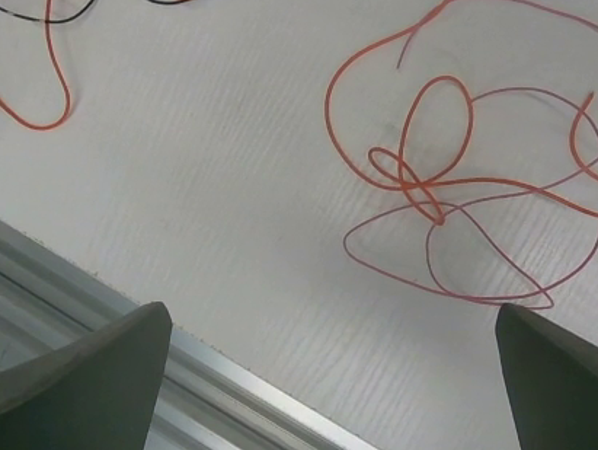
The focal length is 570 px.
Operator: Point (415, 104) and point (80, 160): which of them is farther from the lens?
Robot: Looks like point (80, 160).
Operator: distance from point (80, 160) to point (415, 104)?
Robot: Roughly 18.2 centimeters in a straight line.
Operator: Need the farther of point (472, 73) and point (12, 99) from the camera.
Robot: Point (12, 99) is the farther one.
Operator: Could you tell me how far apart point (182, 61) and point (344, 158) really are?
Robot: About 9.8 centimeters.
Operator: Distance of point (12, 99) relative to point (472, 73)?
Robot: About 24.6 centimeters, straight-line.
Operator: Range to point (182, 61)?
Robot: Close to 30.2 centimeters.
